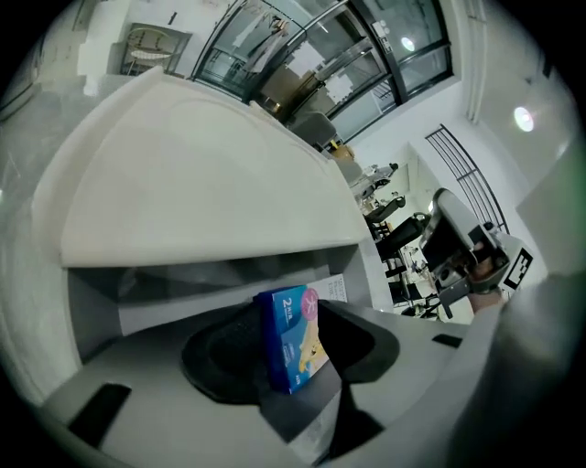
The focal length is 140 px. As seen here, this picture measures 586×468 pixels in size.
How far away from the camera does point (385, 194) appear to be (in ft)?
15.119

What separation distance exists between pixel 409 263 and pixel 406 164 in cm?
421.3

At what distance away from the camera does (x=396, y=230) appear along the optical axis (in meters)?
1.048

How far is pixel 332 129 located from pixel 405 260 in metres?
1.855

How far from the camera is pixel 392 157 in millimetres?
3324

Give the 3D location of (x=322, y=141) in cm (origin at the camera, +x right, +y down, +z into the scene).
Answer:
(34.6, -96.1, 123.7)

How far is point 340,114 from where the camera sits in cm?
231.9

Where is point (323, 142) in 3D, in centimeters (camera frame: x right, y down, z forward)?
(35.6, -95.5, 124.4)

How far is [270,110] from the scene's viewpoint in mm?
2029

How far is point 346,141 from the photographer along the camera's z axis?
9.873 ft

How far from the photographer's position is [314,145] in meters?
1.060

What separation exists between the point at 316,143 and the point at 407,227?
1.065 meters

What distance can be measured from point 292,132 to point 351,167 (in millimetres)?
691

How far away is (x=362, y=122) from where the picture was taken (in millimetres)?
2517

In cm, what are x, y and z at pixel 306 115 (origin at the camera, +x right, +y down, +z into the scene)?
(16.3, -112.4, 105.7)

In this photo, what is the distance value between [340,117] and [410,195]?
14.225 feet

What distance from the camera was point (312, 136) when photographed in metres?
1.206

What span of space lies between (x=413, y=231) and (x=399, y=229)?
129 mm
